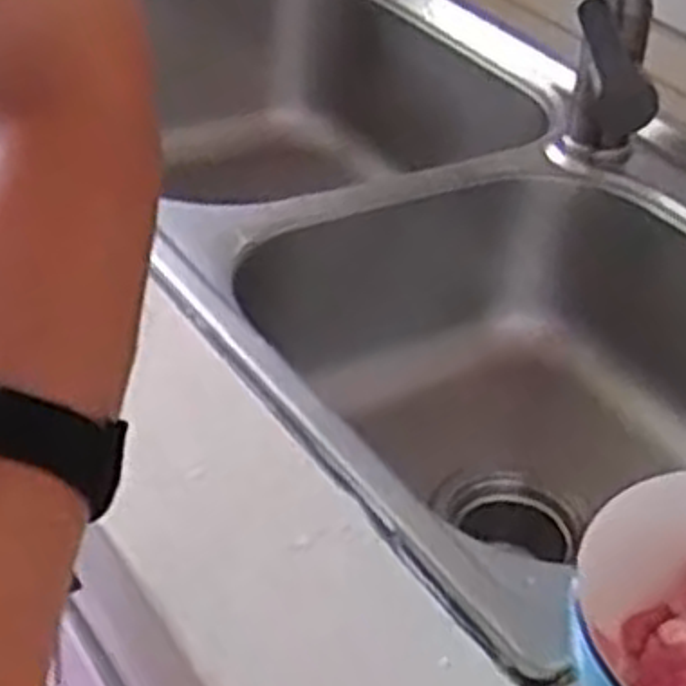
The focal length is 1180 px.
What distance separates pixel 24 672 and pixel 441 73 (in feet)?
2.52

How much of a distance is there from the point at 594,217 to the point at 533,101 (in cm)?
16.2

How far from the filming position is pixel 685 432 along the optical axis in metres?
0.79

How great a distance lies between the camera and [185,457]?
0.51 meters

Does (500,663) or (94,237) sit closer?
(94,237)

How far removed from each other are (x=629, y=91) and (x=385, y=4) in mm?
389

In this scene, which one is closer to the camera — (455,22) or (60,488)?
(60,488)

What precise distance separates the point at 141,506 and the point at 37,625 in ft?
0.44

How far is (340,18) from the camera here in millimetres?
1098

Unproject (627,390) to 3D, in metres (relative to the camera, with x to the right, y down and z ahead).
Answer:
(0.197, 0.033, 0.810)

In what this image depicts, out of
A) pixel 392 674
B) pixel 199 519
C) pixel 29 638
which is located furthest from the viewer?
pixel 199 519

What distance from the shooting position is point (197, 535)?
0.48 metres

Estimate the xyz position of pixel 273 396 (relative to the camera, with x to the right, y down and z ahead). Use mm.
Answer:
(-31, 24, 546)

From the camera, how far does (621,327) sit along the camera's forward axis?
809 millimetres

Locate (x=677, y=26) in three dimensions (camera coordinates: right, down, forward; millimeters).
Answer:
(265, -250, 900)

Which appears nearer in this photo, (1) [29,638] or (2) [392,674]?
(1) [29,638]

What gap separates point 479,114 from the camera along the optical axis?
0.99 meters

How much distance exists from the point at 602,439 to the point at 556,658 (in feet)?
1.34

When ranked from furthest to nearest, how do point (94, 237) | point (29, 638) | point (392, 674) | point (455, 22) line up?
point (455, 22) > point (392, 674) > point (94, 237) > point (29, 638)

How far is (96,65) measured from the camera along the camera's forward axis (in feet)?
1.29

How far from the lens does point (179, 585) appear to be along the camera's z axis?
0.46m

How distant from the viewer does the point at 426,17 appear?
3.365ft

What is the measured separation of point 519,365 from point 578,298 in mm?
67
